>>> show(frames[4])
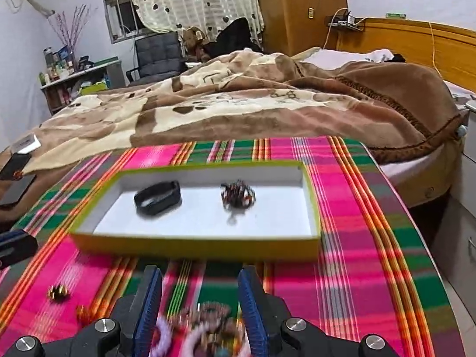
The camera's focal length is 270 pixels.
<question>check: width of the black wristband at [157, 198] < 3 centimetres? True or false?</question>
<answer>False.</answer>
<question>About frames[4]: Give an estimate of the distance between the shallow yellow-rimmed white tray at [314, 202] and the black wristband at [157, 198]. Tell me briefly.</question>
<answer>About 20.6 centimetres.</answer>
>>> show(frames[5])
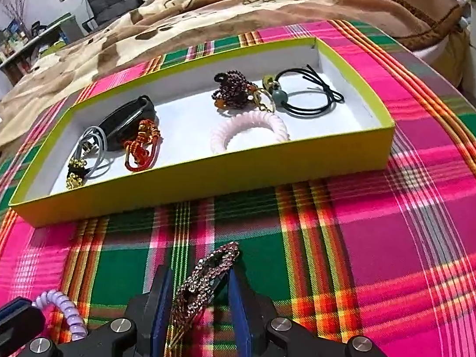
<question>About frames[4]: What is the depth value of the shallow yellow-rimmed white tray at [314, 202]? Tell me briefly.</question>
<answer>Approximately 27.4 centimetres.</answer>
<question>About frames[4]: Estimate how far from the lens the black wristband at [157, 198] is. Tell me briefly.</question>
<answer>Around 37.1 centimetres.</answer>
